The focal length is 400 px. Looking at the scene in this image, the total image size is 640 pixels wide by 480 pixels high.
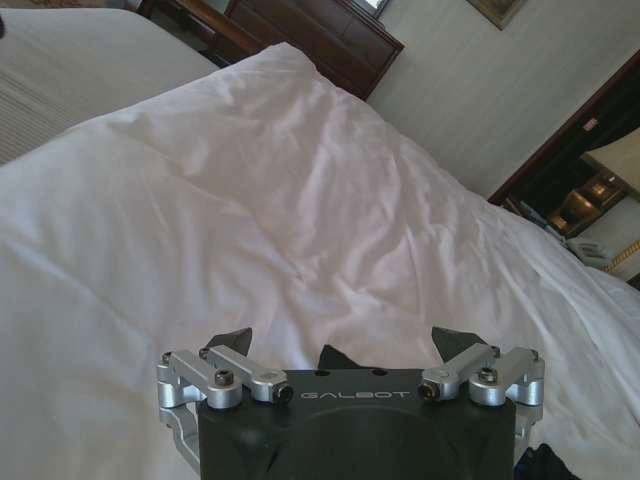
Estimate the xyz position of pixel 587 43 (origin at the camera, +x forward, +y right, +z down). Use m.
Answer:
(3.045, 2.065, -1.573)

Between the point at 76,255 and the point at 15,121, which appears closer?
the point at 76,255

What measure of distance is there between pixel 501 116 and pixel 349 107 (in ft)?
8.624

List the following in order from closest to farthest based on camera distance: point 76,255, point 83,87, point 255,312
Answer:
point 76,255, point 255,312, point 83,87

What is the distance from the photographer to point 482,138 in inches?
136.37

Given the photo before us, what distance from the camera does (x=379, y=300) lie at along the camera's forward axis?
1.623 feet

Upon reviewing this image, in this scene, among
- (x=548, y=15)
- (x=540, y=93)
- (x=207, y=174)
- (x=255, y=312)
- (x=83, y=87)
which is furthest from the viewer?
(x=540, y=93)

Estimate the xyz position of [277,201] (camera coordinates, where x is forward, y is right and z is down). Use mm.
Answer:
(546, -61, -61)

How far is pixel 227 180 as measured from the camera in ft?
1.592

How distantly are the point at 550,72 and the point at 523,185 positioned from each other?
36.52 inches

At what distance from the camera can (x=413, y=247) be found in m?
0.698

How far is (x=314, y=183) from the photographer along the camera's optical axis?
2.151 ft

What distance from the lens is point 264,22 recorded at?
2687mm

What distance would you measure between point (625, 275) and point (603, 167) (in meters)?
0.610

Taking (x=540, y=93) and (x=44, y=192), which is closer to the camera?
(x=44, y=192)

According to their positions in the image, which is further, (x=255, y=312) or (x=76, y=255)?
(x=255, y=312)

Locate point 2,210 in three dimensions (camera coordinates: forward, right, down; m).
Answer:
(0.250, -0.204, -0.022)

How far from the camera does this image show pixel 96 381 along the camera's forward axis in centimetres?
23.0

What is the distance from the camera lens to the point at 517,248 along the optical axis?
134.1 centimetres

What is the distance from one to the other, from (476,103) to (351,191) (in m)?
3.085

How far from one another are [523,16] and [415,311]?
3360mm

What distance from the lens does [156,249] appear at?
0.317 metres

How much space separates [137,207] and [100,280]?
0.271 feet
